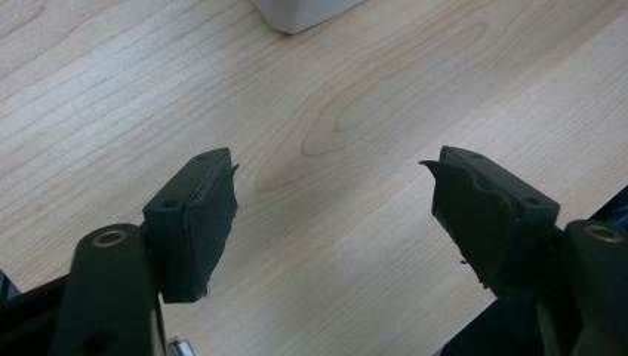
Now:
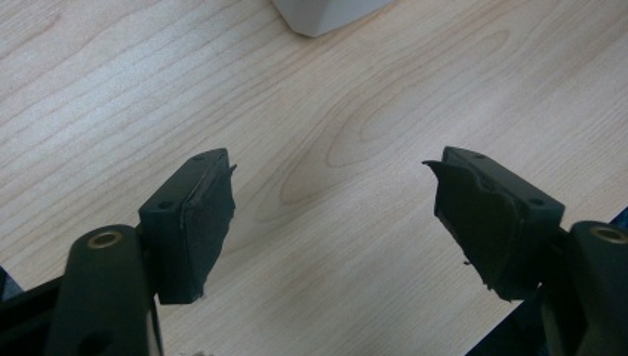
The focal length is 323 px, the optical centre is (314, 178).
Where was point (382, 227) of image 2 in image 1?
[358, 216]
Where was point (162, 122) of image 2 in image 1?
[141, 110]
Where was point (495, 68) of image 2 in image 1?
[473, 60]
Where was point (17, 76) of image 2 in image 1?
[1, 65]
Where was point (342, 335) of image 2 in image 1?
[317, 324]
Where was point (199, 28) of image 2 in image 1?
[178, 20]
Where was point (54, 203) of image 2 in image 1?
[34, 188]
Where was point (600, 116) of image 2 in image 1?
[581, 108]
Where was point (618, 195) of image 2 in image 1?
[600, 188]
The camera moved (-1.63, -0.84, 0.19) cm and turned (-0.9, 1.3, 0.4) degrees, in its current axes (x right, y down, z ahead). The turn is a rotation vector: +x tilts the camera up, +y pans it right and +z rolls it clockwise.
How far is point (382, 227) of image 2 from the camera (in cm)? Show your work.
Same point in image 1: (358, 216)
Lens distortion: small
Corrected for the turn = (358, 216) rotated by (0.9, -1.3, -0.4) degrees = (351, 210)
Parallax in x = 351 − 382 = -31 px
Pixels from centre = 351 − 314 = 37 px
Depth = (focal length × move right − pixels from centre × move ahead) / parallax = (323 × (-1.63) − 37 × 0.19) / (-31) = (-526.49 − 7.03) / (-31) = -533.52 / (-31) = 17.2 cm
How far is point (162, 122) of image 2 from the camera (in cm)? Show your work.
Same point in image 1: (141, 110)
Lens distortion: small
Corrected for the turn = (141, 110) rotated by (0.9, -1.3, -0.4) degrees = (130, 105)
Parallax in x = 130 − 162 = -32 px
Pixels from centre = 130 − 314 = -184 px
Depth = (focal length × move right − pixels from centre × move ahead) / parallax = (323 × (-1.63) − (-184) × 0.19) / (-32) = (-526.49 − (-34.96)) / (-32) = -491.53 / (-32) = 15.4 cm
